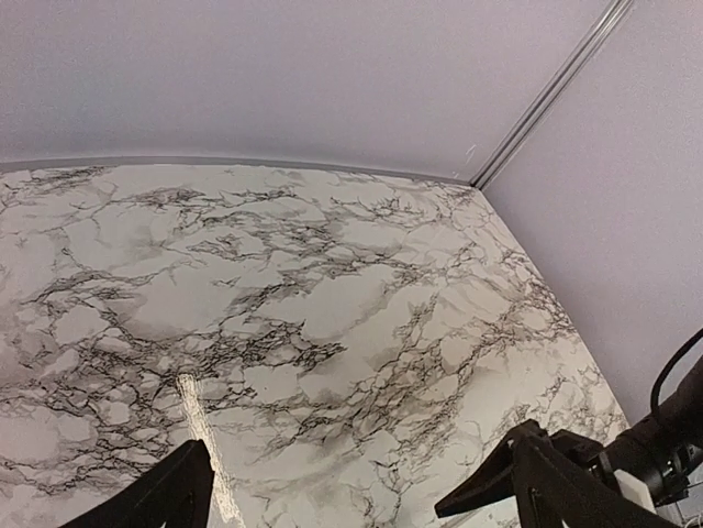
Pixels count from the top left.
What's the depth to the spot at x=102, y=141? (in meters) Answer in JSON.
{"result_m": 0.418}

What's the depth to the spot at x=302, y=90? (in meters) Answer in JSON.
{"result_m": 0.516}

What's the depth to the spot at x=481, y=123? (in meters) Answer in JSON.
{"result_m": 0.747}

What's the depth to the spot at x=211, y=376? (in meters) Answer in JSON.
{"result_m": 0.330}

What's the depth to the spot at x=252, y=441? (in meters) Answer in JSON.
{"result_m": 0.310}

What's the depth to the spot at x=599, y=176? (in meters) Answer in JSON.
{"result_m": 0.679}

